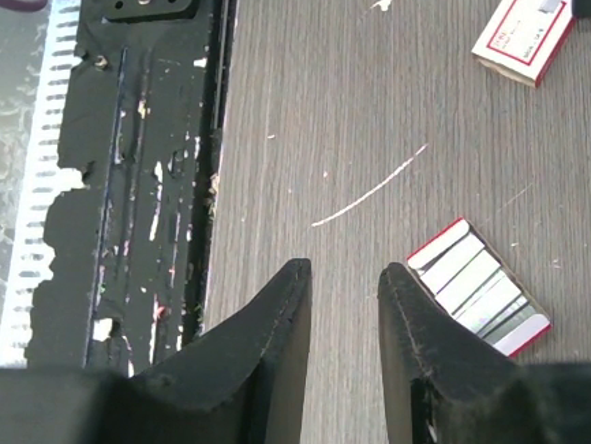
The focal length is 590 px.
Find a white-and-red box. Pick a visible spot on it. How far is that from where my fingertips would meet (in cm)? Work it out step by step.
Where the fingertips would meet: at (341, 274), depth ≈ 14.9 cm
White-and-red box: at (531, 23), depth ≈ 32.4 cm
Ahead = object depth - fingertip depth = 32.4 - 14.9 = 17.5 cm
Right of the fingertips ≈ 10.1 cm
Down from the fingertips ≈ -11.6 cm
Distance = √(ahead² + right² + down²) = √(17.5² + 10.1² + (-11.6)²) = 23.3 cm
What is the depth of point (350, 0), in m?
0.368
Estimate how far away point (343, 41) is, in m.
0.363
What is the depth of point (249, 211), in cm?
35.2
